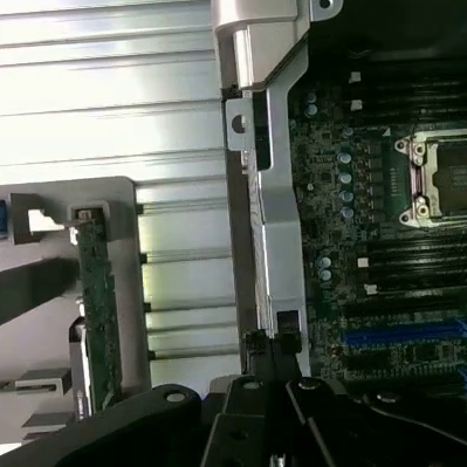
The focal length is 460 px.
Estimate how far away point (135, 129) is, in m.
0.368
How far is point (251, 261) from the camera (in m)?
0.355
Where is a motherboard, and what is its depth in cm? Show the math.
Pixel: (458, 182)
Edges: (454, 61), (454, 400)
Size in pixels = 400 - 61 = 339 px
Physical size ≈ 26.4 cm
Distance from the camera = focal length * physical size / size in pixels = 460 * 26.4 / 339 = 35.8 cm
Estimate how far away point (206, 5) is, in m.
0.362
